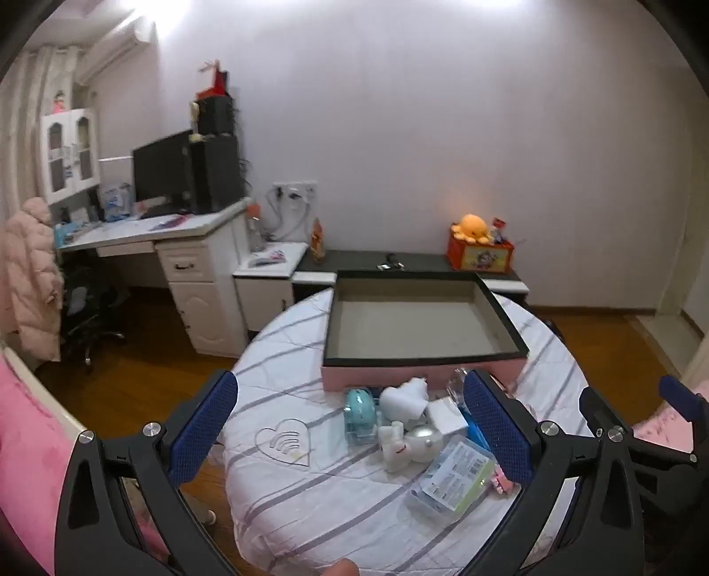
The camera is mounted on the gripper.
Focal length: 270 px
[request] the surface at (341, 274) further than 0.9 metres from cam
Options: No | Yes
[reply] No
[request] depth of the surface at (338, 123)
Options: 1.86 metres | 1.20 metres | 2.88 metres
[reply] 1.20 metres
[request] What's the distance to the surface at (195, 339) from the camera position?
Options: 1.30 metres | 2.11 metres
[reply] 1.30 metres
